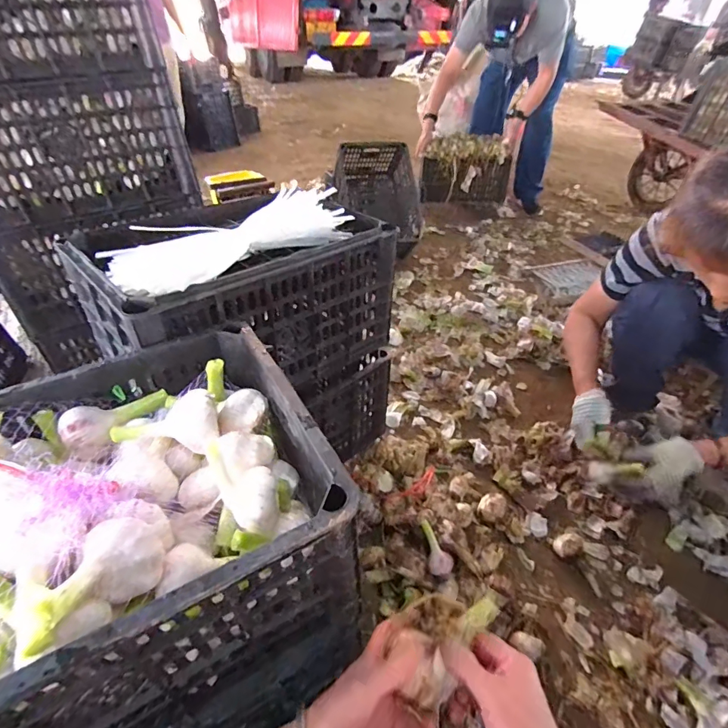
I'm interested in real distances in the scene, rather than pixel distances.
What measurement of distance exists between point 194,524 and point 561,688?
625 millimetres

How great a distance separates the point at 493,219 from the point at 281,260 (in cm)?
172.3

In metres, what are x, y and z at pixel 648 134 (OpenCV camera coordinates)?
(1.217, -0.981, 1.808)

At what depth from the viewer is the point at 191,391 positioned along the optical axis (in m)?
0.416

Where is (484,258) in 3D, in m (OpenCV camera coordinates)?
(0.501, -0.439, 1.762)

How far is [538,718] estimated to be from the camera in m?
0.322

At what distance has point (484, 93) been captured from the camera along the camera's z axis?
2.014 metres

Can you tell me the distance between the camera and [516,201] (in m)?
2.158

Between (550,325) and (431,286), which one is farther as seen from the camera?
(431,286)

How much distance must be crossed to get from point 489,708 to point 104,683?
0.286 metres

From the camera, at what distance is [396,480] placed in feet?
2.947

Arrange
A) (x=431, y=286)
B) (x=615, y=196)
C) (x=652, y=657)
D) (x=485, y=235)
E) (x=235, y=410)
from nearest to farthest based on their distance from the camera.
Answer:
(x=235, y=410)
(x=652, y=657)
(x=431, y=286)
(x=485, y=235)
(x=615, y=196)

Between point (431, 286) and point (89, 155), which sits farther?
point (431, 286)

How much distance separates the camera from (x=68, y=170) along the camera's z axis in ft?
2.636

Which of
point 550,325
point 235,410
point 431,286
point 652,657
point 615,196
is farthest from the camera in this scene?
point 615,196

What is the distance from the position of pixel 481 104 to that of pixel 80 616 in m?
2.391

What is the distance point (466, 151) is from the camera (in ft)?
5.921

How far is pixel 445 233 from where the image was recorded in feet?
6.501

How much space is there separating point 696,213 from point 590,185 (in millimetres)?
1993

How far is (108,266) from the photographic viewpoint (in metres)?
0.510

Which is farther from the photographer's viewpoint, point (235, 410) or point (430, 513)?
point (430, 513)

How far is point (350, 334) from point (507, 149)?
1535 millimetres

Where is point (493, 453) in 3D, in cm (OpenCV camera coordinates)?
(31.3, 21.5, 101.9)
